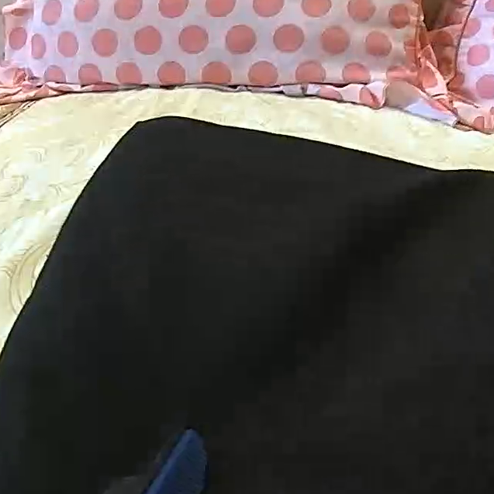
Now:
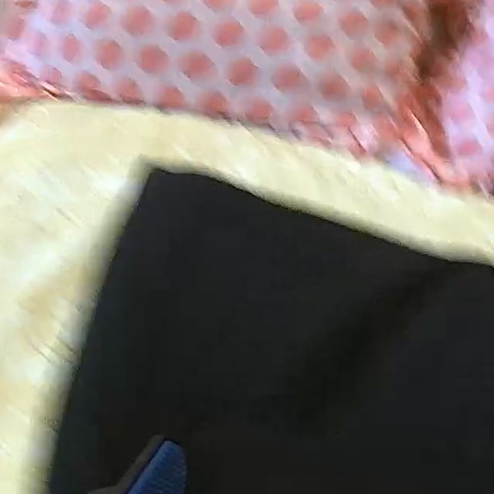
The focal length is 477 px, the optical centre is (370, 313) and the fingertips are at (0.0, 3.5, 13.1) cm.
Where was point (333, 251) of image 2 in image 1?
[325, 180]
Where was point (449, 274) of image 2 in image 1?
[464, 186]
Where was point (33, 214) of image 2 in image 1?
[26, 192]
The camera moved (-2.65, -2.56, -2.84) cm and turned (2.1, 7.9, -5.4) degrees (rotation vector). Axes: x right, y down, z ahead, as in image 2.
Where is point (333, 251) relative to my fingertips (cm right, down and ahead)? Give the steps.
In image 1: (325, 180)
Lens distortion: small
Corrected for the turn = (325, 180) rotated by (-2.1, -7.9, 5.4) degrees = (270, 189)
Disparity in x = 270 − 333 = -63 px
Pixels from centre = 270 − 370 = -100 px
Depth = (focal length × move right − pixels from centre × move ahead) ÷ disparity = (477 × (-2.65) − (-100) × (-2.84)) ÷ (-63) = (-1264.05 − 284) ÷ (-63) = -1548.05 ÷ (-63) = 24.6 cm
Right of the camera = (x − centre x) × depth ÷ focal length = (333 − 370) × 24.6 ÷ 477 = -1.9 cm
Down from the camera = (y − centre y) × depth ÷ focal length = (251 − 313) × 24.6 ÷ 477 = -3.2 cm
Offset = (right, down, depth) − fingertips = (-1.9, -3.2, 24.6) − (0.0, 3.5, 13.1) = (-1.9, -6.7, 11.5) cm
Between the fingers? no
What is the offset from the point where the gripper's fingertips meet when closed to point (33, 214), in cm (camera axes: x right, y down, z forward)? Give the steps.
In image 1: (26, 192)
Lens distortion: too large to triangulate
Depth by eye ≈ 21.8 cm
Right of the camera ≈ -19.2 cm
Down from the camera ≈ -5.6 cm
Offset = (right, down, depth) − fingertips = (-19.2, -5.6, 21.8) − (0.0, 3.5, 13.1) = (-19.2, -9.1, 8.7) cm
Between the fingers? no
